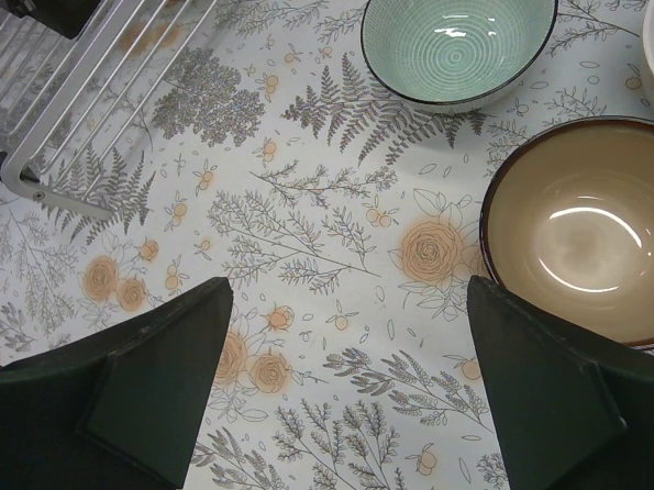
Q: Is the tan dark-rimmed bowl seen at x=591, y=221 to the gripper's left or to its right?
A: Pretty sure it's right.
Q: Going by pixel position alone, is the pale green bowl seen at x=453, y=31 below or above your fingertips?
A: In the picture, the pale green bowl seen at x=453, y=31 is above the fingertips.
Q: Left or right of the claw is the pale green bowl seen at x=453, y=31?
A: Should be right.
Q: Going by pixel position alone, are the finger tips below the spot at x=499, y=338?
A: No.
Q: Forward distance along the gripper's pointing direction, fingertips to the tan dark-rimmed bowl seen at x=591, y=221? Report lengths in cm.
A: 8.2 cm in the pointing direction.
